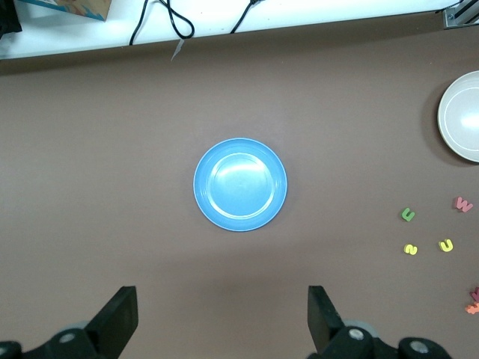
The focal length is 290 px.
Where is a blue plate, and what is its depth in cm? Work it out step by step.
Location: (240, 182)
Edge pixels: (193, 184), (287, 184)
Size in pixels = 287 - 193 = 94 px
Physical size ≈ 19.7 cm
Depth = focal length · physical size / size in pixels = 290 · 19.7 / 94 = 60.8 cm
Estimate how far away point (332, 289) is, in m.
0.629
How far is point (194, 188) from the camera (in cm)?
61.3
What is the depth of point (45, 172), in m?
0.637
